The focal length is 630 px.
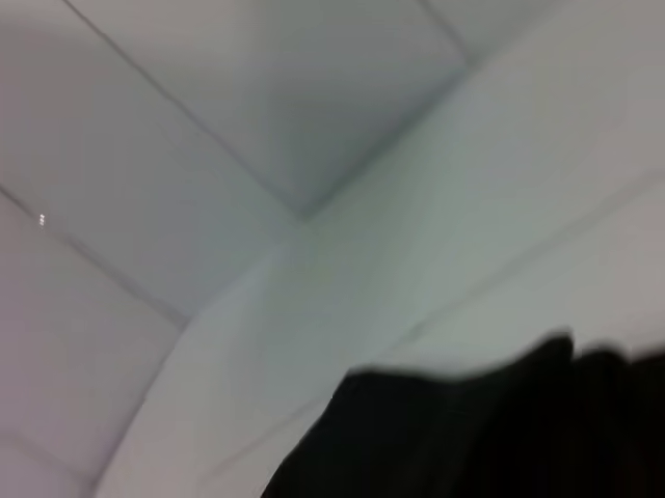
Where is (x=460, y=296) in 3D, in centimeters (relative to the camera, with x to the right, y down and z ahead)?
(9.7, 3.6, 49.7)

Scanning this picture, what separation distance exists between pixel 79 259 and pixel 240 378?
24.06 inches

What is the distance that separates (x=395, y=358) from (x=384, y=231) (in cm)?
26.9

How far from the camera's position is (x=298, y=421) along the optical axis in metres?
0.577

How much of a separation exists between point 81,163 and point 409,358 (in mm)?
871

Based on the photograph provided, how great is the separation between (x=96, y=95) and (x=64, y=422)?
55.4cm

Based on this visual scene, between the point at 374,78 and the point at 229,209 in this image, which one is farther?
the point at 229,209

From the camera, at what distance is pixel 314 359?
25.59 inches

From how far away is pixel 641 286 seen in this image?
0.345 meters

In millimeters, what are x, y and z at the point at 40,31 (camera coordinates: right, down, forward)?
(-479, -353, 1020)

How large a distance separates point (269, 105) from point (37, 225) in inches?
21.30

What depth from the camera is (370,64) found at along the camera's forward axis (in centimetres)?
98.0

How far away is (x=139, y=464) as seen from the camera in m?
0.917

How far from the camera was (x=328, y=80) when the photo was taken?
1001 millimetres

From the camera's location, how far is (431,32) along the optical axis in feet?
3.089

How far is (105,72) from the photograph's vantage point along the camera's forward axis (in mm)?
1043

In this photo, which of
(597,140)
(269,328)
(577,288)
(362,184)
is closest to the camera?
(577,288)

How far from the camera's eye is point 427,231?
25.44 inches

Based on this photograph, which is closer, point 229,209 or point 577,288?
point 577,288

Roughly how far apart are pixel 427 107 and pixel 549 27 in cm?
22.9

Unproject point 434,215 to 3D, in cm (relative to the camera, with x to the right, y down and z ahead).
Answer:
(10.2, -3.8, 66.3)

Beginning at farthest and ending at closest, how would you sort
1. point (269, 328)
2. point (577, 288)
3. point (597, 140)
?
point (269, 328) → point (597, 140) → point (577, 288)

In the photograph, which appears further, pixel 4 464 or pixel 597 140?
pixel 4 464
